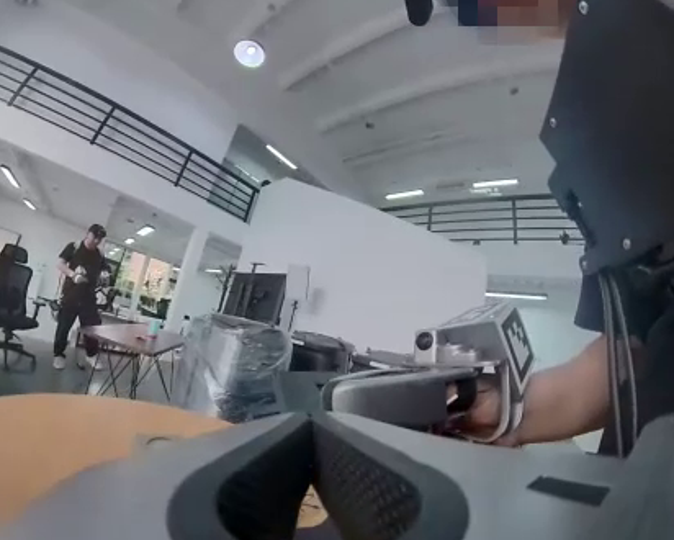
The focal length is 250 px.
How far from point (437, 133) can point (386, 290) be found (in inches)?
250.84

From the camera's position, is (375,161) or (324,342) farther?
(375,161)

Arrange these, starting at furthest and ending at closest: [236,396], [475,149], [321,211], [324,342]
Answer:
[475,149] > [321,211] > [324,342] > [236,396]

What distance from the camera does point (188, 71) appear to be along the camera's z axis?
453.3 centimetres

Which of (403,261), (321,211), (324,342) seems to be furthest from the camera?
(321,211)

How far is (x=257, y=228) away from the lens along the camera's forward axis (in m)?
5.830

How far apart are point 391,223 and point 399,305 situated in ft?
4.212

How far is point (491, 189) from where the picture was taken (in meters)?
8.049

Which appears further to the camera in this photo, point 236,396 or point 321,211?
point 321,211

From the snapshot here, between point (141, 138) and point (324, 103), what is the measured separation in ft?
17.700

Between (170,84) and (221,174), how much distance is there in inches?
103.80

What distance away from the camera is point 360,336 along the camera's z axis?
3.527m

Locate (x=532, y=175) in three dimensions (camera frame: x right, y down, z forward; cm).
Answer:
(677.0, -326.5, 716.1)

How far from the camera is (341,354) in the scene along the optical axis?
2.596 meters

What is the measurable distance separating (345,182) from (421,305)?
24.538 feet

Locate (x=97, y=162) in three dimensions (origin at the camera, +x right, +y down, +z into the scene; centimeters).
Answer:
(-451.8, -214.5, 326.8)

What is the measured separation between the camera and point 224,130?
5701 millimetres

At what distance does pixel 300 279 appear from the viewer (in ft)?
12.292

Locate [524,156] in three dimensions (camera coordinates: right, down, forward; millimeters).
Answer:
(6024, -3647, 6608)

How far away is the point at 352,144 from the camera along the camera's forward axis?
8469 millimetres

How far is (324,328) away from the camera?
3912 mm

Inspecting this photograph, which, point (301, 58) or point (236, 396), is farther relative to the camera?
point (301, 58)

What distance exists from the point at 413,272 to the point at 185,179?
529.9 cm
